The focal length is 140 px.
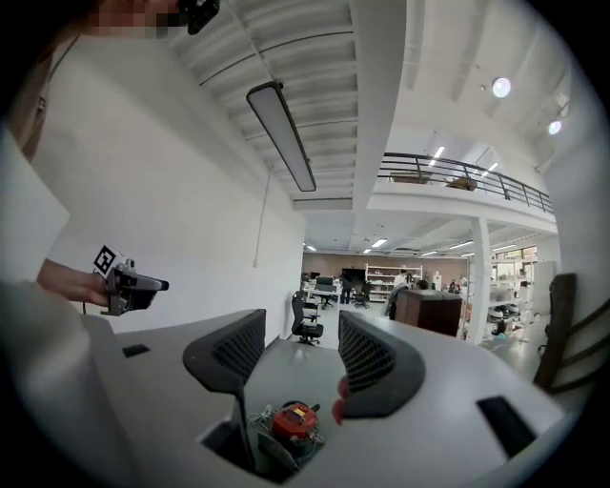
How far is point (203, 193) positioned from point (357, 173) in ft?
5.36

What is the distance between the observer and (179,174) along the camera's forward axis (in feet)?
2.35

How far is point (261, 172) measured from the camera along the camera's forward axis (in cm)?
165.9

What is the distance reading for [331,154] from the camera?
146.3 centimetres

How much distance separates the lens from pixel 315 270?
558.4 cm

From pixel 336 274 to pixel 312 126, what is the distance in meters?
4.98

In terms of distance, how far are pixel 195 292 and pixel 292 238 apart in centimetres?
201.7

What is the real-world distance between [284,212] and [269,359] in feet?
7.47

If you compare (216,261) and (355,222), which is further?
(355,222)

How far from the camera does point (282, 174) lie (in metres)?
1.92

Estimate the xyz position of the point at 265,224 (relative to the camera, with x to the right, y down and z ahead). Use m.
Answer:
(-0.527, -0.242, 1.833)

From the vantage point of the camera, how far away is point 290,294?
2734mm

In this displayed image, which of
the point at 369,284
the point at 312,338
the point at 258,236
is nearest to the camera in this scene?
the point at 258,236

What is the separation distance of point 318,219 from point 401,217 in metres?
1.97

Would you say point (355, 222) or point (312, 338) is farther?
point (355, 222)

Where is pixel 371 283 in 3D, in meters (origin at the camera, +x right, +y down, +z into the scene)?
(2.405, 1.493, 4.882)

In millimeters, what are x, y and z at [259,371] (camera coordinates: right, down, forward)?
(-565, 1583, 1370)

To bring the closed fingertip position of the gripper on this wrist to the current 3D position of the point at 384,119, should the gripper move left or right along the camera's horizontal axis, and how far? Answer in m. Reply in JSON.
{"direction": "right", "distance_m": 0.556}

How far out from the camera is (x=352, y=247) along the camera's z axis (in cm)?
519.0

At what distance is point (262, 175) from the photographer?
1.69 metres

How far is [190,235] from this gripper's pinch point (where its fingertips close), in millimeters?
1102

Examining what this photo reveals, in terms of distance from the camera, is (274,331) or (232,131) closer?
(232,131)

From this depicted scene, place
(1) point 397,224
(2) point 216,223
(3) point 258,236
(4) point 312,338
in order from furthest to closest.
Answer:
(1) point 397,224 → (4) point 312,338 → (3) point 258,236 → (2) point 216,223

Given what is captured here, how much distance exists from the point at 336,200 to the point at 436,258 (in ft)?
17.57

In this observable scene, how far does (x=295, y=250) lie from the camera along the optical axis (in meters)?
3.03

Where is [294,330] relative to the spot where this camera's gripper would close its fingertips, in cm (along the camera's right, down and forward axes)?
(-18.7, 154.6, 227.3)

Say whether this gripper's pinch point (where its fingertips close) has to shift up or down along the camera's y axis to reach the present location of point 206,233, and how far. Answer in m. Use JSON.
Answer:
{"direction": "up", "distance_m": 0.123}
